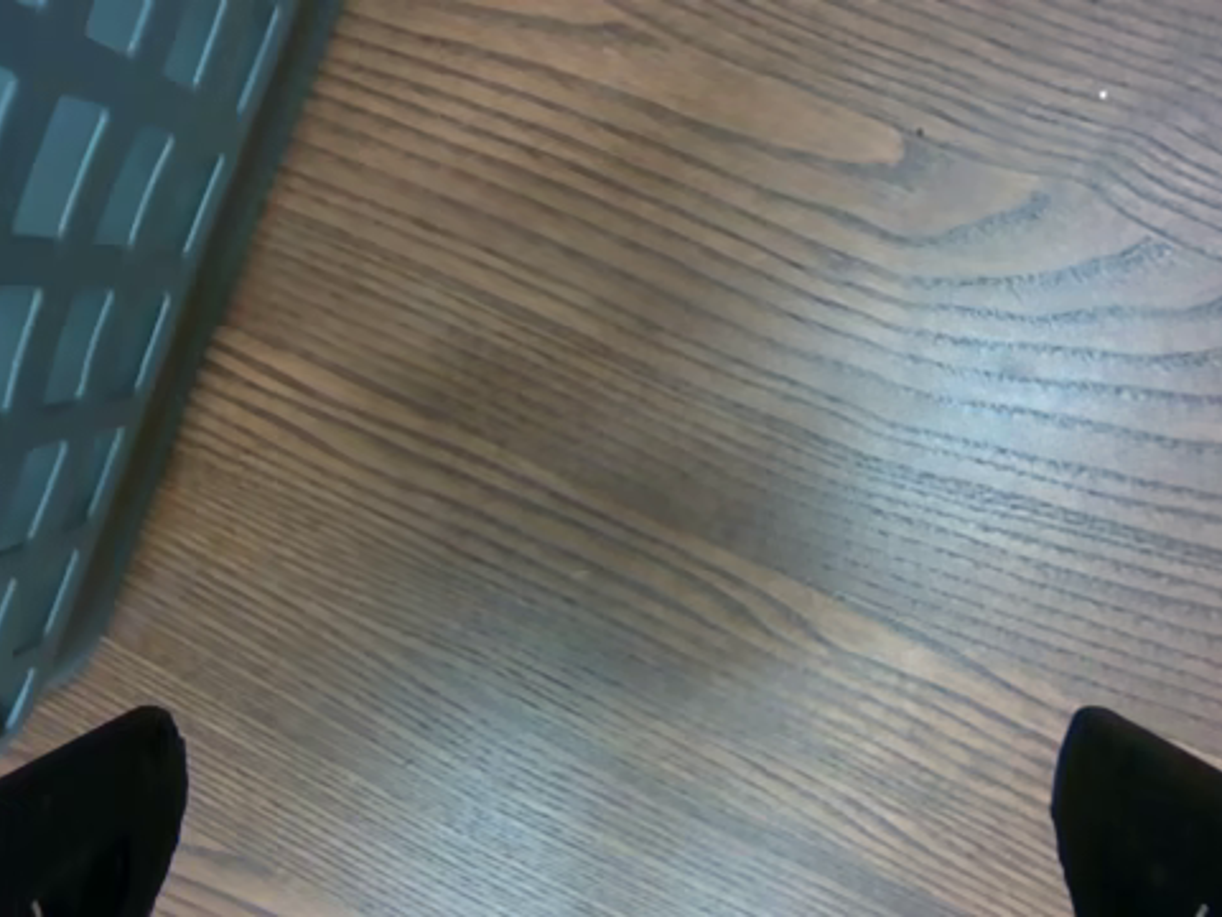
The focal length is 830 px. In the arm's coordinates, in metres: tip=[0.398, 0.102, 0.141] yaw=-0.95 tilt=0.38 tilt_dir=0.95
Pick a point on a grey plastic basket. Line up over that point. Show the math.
Grey plastic basket: at (39, 138)
Going straight down, the gripper lands at: (670, 528)
Error right in the picture ≈ -0.106 m
Error up in the picture ≈ 0.083 m
Picture right, in the arm's axes = (cos(yaw), sin(yaw)) = (cos(-0.95), sin(-0.95)) = (0.582, -0.813)
Picture up, in the arm's axes = (-sin(yaw), cos(yaw)) = (0.813, 0.582)
Move = error right × picture right + error up × picture up = -0.106 × (0.582, -0.813) + 0.083 × (0.813, 0.582) = (0.006, 0.134) m
Goal = tip + move = (0.398, 0.102) + (0.006, 0.134) = (0.404, 0.236) m
Length of the move = √(0.006² + 0.134²) = 0.134 m
Lined up already (within 0.02 m)? 0.134 ≥ 0.02, so no
